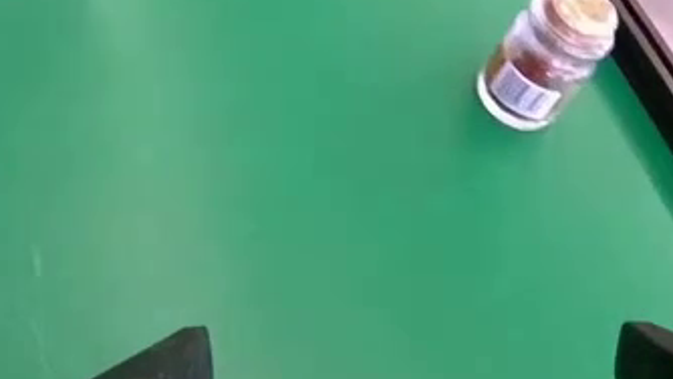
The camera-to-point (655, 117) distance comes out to 13.2 inches.
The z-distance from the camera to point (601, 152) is 12.4 inches.
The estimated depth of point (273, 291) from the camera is 9.0 inches.
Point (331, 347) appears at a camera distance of 8.8 inches.
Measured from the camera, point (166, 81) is 10.5 inches away.
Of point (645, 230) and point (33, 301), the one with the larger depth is point (645, 230).
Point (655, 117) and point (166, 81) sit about 9.5 inches from each other.
